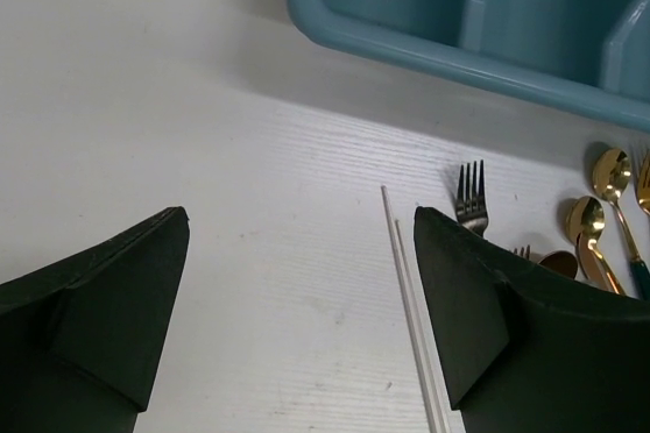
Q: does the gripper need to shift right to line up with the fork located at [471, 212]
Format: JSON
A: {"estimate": true}
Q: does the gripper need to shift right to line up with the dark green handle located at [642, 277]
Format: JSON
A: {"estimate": true}
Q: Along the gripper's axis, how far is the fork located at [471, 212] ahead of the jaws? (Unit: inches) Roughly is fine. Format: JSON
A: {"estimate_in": 5}
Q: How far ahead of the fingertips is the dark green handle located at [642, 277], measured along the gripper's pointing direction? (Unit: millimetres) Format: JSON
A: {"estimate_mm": 91}
